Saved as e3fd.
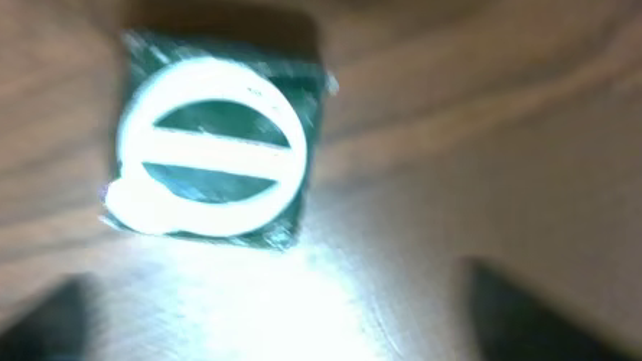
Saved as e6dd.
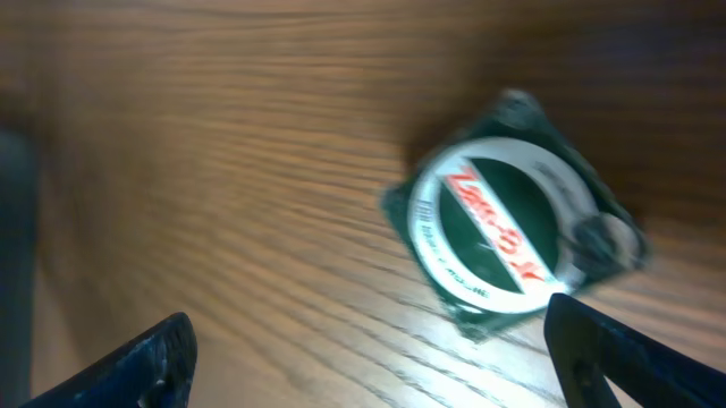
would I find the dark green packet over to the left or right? right
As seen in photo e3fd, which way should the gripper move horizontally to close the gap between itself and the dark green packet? left
